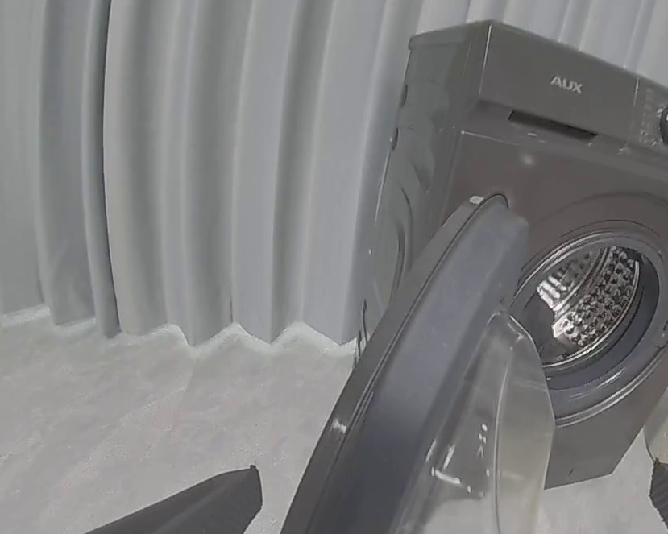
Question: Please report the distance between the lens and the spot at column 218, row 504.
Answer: approximately 8.7 cm

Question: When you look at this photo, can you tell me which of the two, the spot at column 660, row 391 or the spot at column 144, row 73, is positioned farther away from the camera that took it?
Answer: the spot at column 144, row 73

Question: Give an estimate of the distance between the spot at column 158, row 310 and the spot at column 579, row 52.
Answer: approximately 115.5 cm

